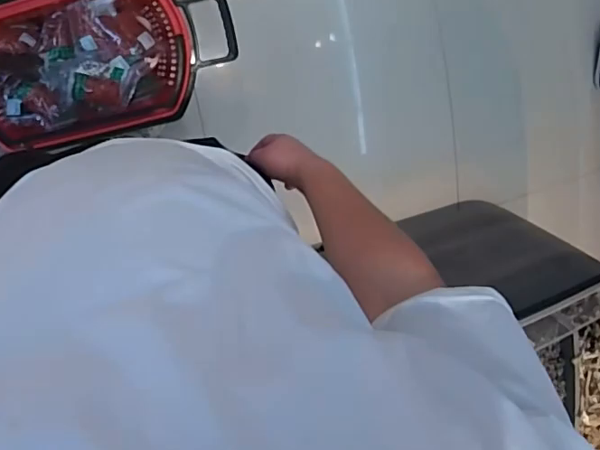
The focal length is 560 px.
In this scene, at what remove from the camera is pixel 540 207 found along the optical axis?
6.292ft

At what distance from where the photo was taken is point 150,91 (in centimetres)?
111.7

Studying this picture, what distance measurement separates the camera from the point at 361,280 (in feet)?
1.509

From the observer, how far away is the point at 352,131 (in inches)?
63.37

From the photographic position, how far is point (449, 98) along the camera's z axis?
167.4cm

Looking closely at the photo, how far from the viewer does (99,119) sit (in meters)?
1.068

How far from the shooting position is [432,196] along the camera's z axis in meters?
1.774

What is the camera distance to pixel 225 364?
22.5cm
